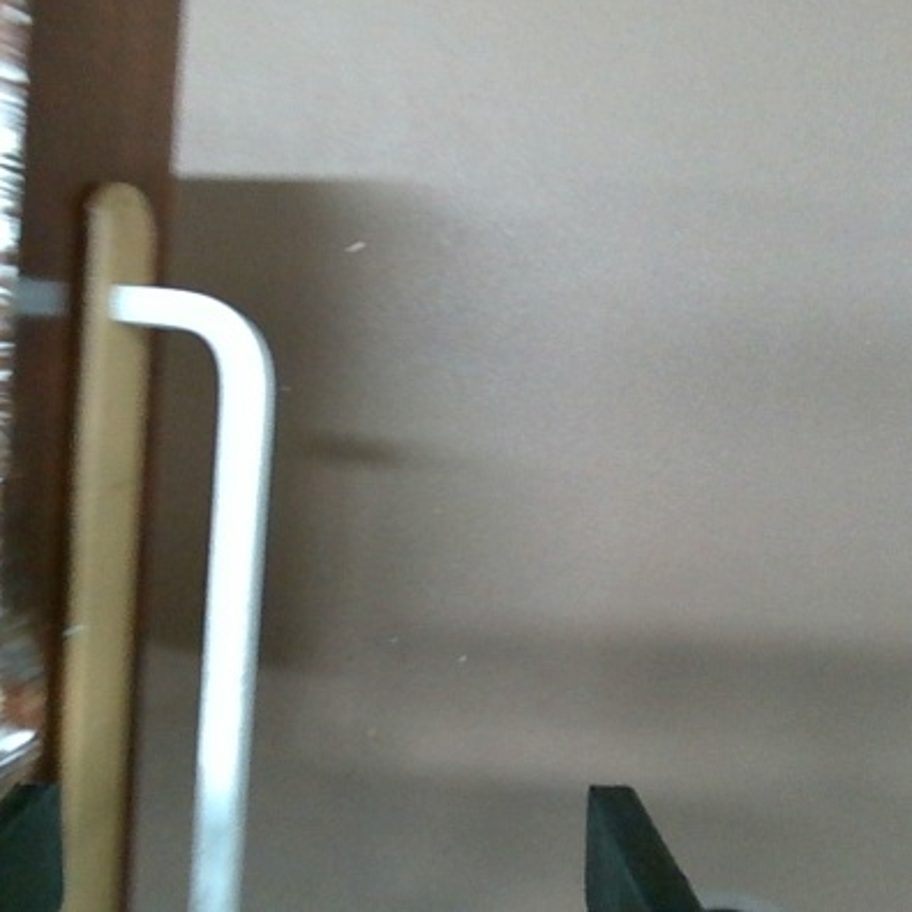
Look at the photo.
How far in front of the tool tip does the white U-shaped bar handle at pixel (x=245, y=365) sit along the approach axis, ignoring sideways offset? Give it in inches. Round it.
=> The white U-shaped bar handle at pixel (x=245, y=365): 1 in.
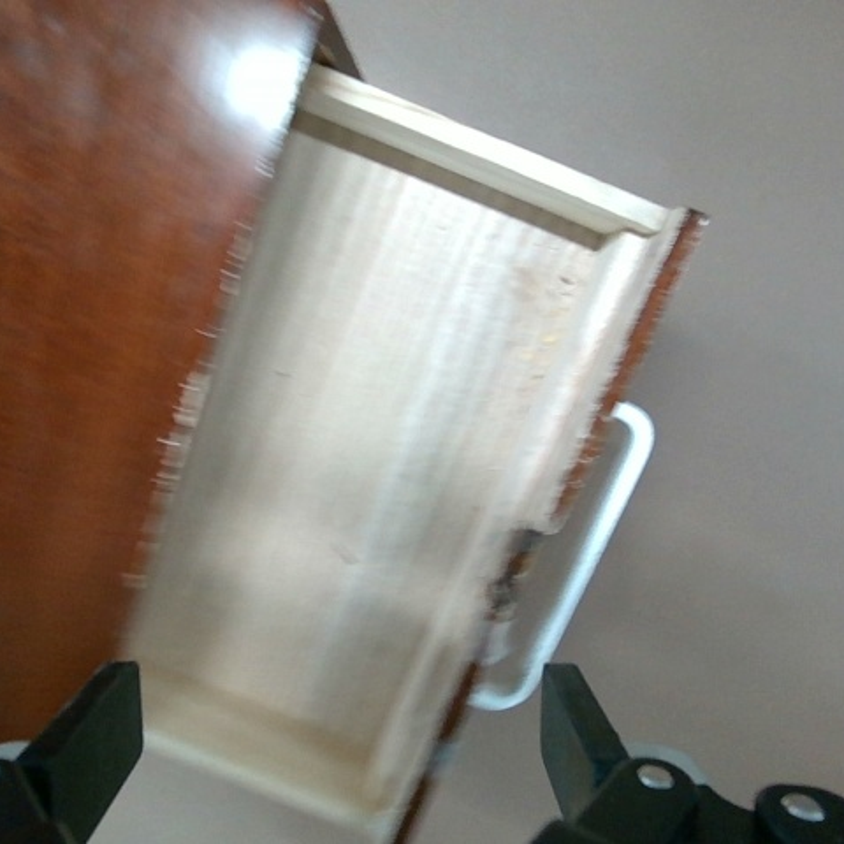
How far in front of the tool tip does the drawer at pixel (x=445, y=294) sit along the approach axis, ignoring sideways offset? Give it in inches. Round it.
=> The drawer at pixel (x=445, y=294): 7 in.
